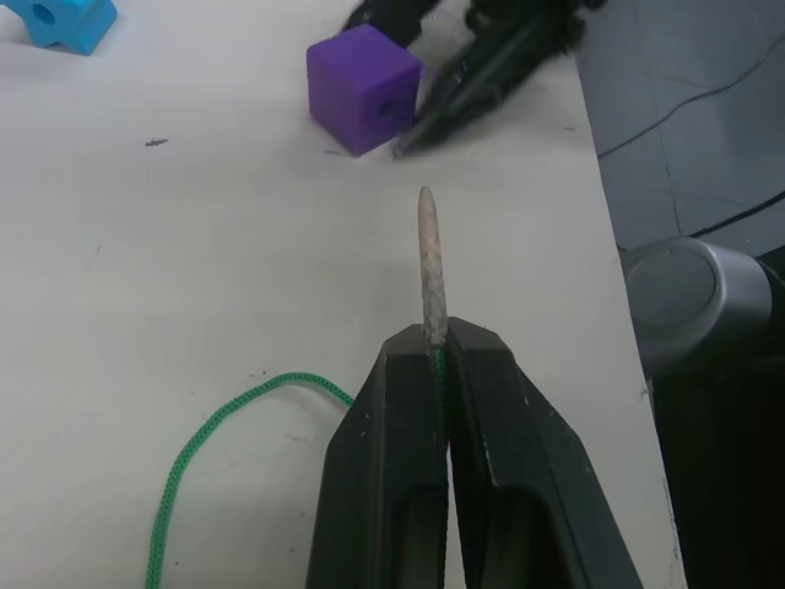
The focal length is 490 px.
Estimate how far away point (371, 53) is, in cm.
16.7
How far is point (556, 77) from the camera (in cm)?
21.6
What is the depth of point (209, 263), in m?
0.153
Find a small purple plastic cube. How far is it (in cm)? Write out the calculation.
Location: (363, 79)
Edges: (317, 43), (407, 127)
Apparent span = sqrt((407 - 317)^2 + (127 - 43)^2) = 123 px
Physical span: about 4.3 cm
Depth = focal length * physical span / apparent span = 490 * 4.3 / 123 = 17.1 cm
